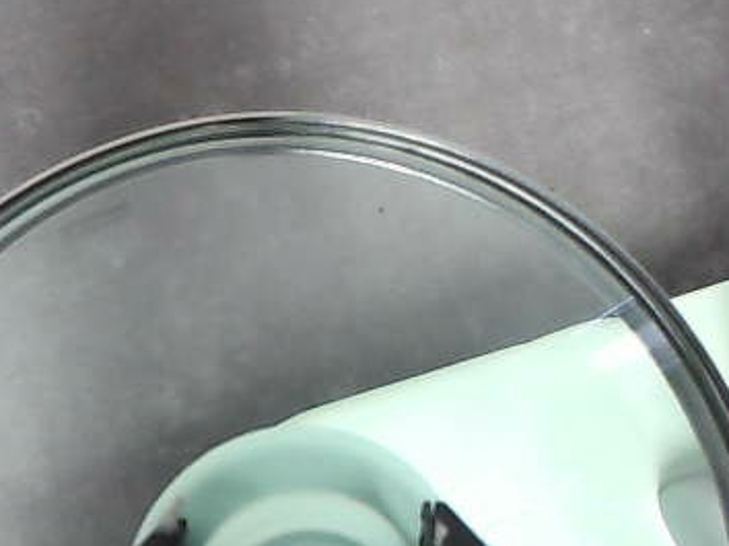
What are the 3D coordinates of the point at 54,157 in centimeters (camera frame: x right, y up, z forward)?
(-13.9, 5.2, 41.6)

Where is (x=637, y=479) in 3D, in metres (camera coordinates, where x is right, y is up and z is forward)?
(0.091, -0.069, 0.317)

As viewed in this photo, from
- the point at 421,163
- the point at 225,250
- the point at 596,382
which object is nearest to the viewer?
the point at 421,163

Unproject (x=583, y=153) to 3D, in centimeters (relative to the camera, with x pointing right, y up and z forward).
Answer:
(10.1, 5.5, 44.5)

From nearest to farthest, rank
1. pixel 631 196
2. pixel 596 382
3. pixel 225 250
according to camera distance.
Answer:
pixel 596 382, pixel 225 250, pixel 631 196

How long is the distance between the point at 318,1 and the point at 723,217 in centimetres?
21.4

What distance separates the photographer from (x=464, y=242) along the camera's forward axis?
1.397ft

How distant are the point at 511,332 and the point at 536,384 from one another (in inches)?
3.68

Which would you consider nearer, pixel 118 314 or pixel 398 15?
pixel 118 314

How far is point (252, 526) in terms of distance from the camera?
0.106 meters

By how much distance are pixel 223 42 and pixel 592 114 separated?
0.577 ft

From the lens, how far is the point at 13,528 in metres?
0.374

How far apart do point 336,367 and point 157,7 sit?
190 mm

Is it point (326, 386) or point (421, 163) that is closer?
point (421, 163)

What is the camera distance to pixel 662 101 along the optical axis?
456mm

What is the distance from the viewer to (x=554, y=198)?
161 mm

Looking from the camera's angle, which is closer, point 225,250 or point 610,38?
point 225,250

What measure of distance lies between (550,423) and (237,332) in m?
0.148

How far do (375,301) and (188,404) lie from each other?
0.307 ft

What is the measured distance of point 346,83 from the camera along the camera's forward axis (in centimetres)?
44.2

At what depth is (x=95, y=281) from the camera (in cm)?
40.7

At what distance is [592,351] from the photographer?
32.9 centimetres

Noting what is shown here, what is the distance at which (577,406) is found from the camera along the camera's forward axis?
0.322 metres
